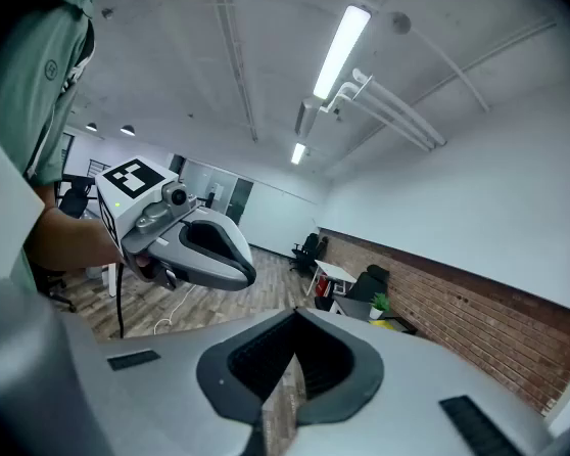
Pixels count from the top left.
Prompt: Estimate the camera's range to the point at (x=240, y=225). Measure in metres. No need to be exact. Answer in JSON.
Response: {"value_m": 5.00}

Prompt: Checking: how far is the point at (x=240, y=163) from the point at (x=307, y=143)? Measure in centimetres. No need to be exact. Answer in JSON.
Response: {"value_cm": 242}

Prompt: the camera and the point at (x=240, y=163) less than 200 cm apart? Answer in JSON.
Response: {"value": false}

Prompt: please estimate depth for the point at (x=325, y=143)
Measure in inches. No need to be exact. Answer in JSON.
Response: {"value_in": 126}

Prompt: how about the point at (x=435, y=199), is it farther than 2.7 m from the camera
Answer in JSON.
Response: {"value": false}

